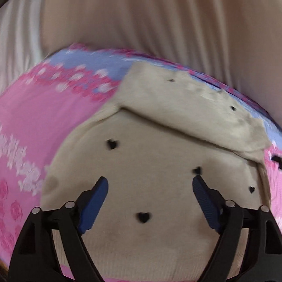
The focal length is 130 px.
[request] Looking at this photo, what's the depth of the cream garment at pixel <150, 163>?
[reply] 0.231 meters
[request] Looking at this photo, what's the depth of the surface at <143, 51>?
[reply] 0.484 meters
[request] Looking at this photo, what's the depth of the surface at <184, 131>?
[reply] 0.283 meters
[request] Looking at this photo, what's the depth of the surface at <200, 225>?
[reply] 0.182 meters
